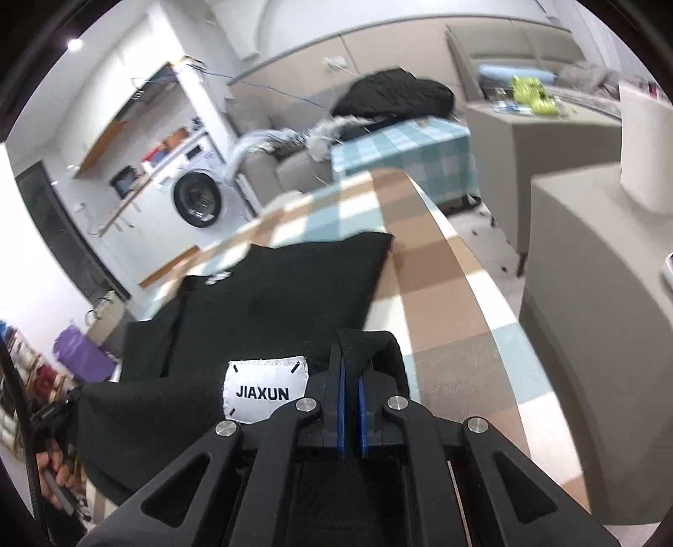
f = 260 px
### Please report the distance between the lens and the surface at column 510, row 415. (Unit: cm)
approximately 12.6 cm

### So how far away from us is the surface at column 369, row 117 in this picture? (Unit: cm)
approximately 129.8 cm

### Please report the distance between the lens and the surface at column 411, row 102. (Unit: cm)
approximately 117.4 cm

